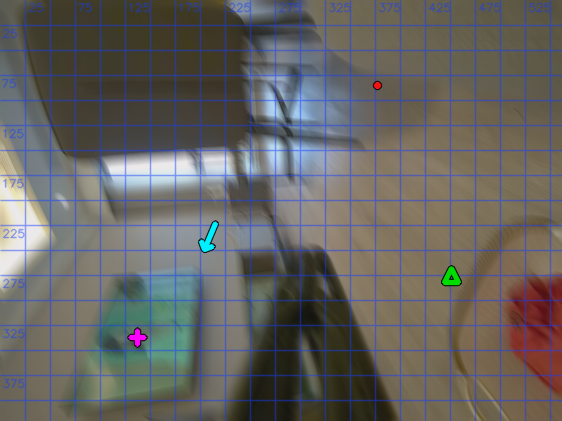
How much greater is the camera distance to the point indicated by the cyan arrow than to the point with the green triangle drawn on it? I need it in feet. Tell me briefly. About 8.7 ft further away.
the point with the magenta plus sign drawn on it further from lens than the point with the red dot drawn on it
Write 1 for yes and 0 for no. 1
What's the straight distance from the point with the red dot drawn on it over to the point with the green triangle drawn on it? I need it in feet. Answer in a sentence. They're about 2.0 ft apart.
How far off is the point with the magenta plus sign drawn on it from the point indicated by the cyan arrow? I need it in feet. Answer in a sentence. I get 4.0 ft.
